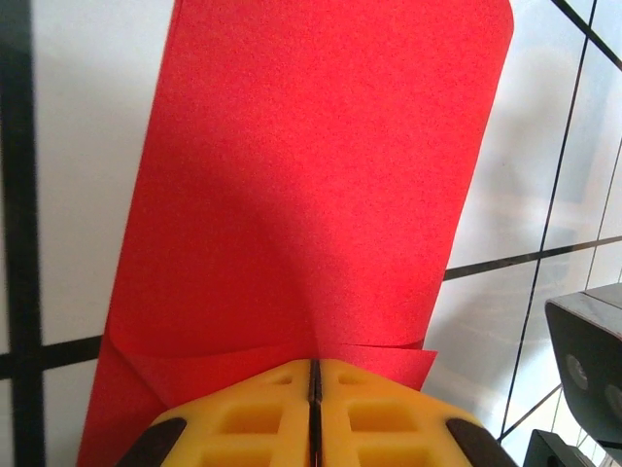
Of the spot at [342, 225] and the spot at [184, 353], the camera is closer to the spot at [184, 353].
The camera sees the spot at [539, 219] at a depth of 17.5 centimetres.
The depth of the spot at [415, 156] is 10.3 centimetres.
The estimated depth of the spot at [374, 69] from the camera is 8.7 centimetres.
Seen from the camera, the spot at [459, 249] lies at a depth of 13.1 centimetres.
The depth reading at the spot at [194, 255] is 6.9 centimetres.
